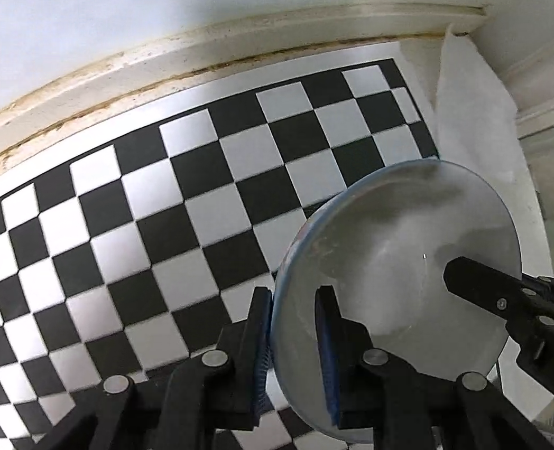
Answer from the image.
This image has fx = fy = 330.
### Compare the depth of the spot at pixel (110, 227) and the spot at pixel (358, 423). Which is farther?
spot at pixel (110, 227)

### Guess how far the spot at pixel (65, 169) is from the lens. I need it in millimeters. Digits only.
226

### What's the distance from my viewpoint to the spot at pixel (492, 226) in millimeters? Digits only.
116

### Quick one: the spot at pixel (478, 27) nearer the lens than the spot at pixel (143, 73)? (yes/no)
no

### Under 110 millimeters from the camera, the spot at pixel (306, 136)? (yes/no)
no

